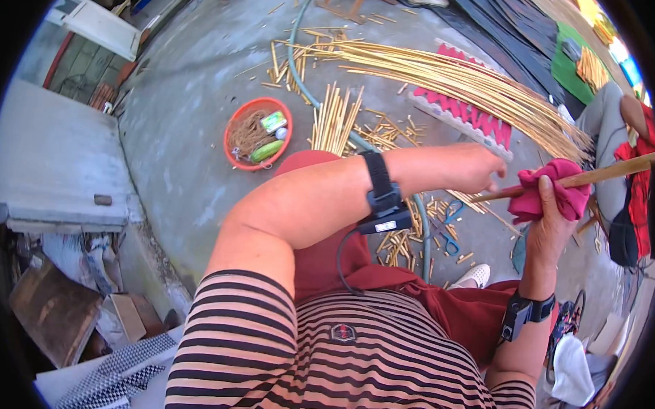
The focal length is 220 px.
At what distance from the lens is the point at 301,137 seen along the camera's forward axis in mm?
775

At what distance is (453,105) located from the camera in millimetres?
407

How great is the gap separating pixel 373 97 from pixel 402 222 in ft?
2.094

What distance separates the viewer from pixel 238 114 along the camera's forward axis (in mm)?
737

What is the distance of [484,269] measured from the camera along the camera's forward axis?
0.603 meters

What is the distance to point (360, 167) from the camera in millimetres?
225

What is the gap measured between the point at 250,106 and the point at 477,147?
74.2 cm

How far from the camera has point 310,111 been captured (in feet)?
2.550

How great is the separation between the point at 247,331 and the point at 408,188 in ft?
0.655

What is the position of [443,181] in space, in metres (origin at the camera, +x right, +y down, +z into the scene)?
(0.124, -0.025, 0.214)

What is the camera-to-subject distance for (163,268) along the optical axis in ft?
2.706

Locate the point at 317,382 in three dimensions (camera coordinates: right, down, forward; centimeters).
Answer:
(-0.8, 14.0, 13.4)

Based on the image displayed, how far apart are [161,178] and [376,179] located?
121.6 cm

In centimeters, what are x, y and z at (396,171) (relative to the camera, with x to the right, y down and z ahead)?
(6.9, -3.4, 21.6)

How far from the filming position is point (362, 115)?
74.5 cm

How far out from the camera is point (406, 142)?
0.689 metres

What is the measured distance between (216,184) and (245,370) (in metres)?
0.871
